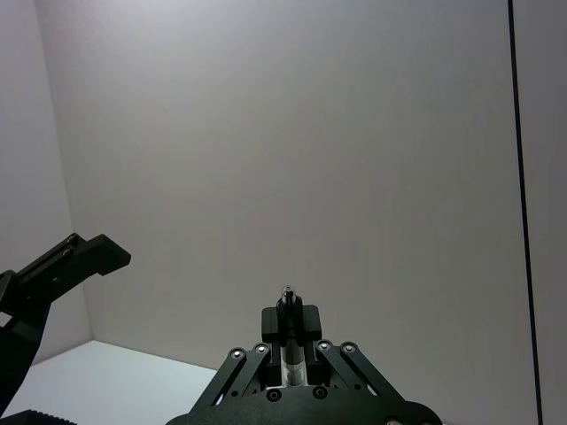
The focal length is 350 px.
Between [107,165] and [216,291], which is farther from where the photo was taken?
[107,165]

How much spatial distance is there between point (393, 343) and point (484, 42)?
1.299 ft

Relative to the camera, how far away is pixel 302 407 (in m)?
0.10

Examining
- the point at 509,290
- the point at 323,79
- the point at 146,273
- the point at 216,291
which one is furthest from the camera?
the point at 146,273

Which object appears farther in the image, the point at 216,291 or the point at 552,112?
the point at 216,291

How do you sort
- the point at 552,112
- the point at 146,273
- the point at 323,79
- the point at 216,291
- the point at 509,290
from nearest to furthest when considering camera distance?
1. the point at 552,112
2. the point at 509,290
3. the point at 323,79
4. the point at 216,291
5. the point at 146,273

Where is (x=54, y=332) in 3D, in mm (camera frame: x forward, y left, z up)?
(823, 540, -285)

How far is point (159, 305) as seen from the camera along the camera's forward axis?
0.74 metres

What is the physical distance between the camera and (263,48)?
528 millimetres

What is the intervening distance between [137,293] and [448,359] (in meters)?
0.63

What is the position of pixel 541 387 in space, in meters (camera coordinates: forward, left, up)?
(0.402, -0.302, -0.203)

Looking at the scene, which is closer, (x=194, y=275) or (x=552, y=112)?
(x=552, y=112)

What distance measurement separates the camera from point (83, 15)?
70.9 centimetres

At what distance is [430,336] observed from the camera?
46.1cm

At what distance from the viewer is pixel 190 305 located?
69.7 cm

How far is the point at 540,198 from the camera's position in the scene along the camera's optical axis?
37.8 centimetres

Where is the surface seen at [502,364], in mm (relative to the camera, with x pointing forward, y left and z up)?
(419, -269, -184)

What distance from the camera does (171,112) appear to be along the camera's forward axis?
639 mm

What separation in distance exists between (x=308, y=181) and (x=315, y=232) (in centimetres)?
7.7

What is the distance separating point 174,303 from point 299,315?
62.2cm

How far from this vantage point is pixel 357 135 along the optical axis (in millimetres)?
477

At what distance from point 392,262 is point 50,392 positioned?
0.68 m

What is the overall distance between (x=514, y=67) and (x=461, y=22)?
0.08 m
